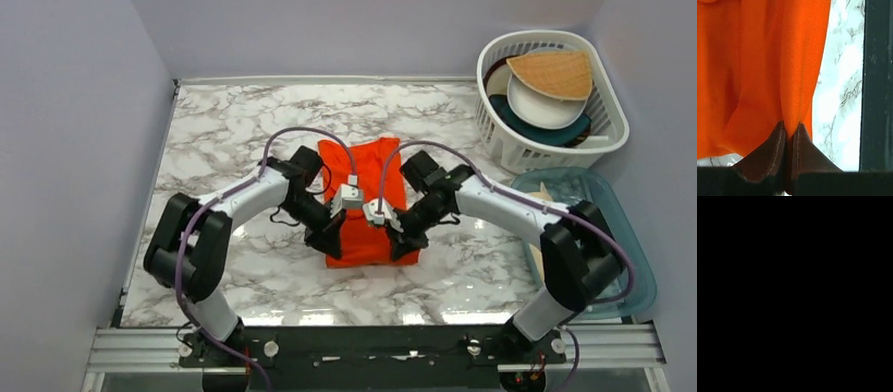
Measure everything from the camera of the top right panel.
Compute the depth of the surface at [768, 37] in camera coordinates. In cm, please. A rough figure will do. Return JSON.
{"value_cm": 15}
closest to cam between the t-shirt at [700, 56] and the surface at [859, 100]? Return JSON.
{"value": "t-shirt at [700, 56]"}
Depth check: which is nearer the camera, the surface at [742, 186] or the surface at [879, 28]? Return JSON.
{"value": "surface at [742, 186]"}
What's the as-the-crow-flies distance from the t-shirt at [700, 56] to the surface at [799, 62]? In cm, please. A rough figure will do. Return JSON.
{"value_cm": 8}
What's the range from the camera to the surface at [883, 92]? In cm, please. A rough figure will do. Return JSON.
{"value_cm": 29}
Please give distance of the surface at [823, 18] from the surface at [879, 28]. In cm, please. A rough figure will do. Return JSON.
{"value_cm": 18}
